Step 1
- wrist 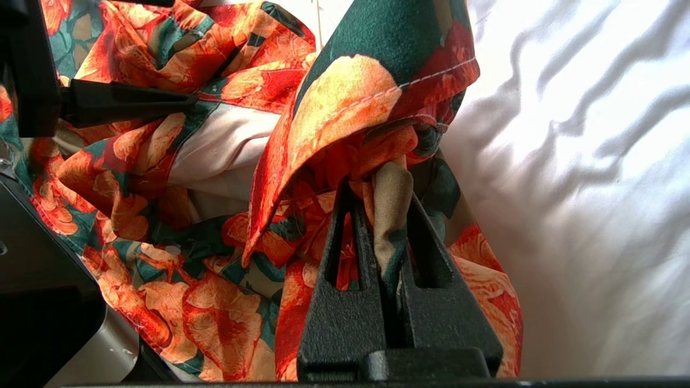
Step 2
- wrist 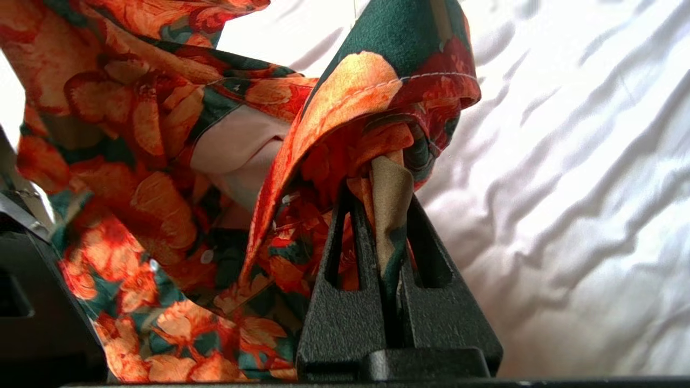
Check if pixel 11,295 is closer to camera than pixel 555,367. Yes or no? no
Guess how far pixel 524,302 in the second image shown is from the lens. ~28.2 cm
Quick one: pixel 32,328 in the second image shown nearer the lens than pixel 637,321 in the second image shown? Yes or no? no
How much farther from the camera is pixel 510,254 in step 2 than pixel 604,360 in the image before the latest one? 6.9 cm
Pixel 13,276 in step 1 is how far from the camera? ~29.4 cm
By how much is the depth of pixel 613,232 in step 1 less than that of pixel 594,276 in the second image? 5.3 cm
